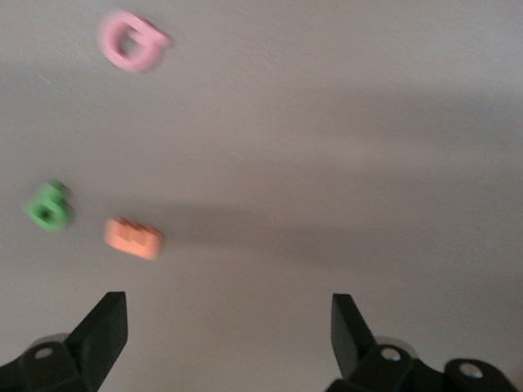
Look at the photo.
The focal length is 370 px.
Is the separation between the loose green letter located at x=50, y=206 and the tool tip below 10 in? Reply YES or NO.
YES
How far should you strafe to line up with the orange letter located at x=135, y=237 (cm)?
Left: 7.2 cm
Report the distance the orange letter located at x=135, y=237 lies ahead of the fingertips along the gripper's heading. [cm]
9.7 cm
